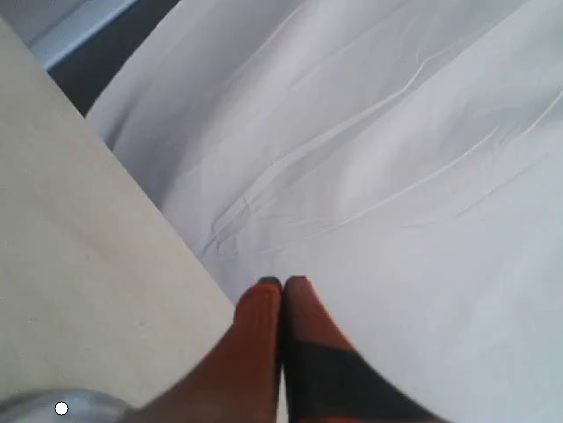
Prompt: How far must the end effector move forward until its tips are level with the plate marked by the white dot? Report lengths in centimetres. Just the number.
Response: 13.5

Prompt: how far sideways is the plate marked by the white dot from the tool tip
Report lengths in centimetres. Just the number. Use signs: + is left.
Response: 15.6

